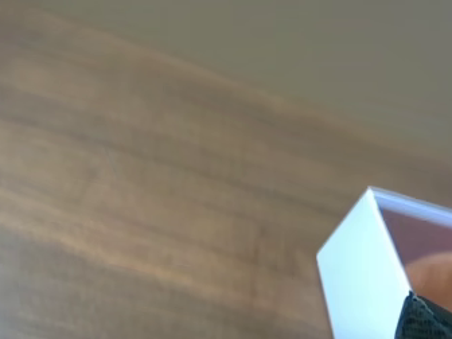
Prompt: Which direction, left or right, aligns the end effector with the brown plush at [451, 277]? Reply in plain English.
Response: From the hand's current position, the brown plush at [451, 277] is to the right.

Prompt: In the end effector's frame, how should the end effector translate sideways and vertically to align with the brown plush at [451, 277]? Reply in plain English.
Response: Aligning the claw with the brown plush at [451, 277] in the tool frame takes 194 millimeters to the right and 147 millimeters down.

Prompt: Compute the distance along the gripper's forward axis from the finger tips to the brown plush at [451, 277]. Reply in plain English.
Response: The fingertips would come level with the brown plush at [451, 277] after a forward move of 181 millimeters.

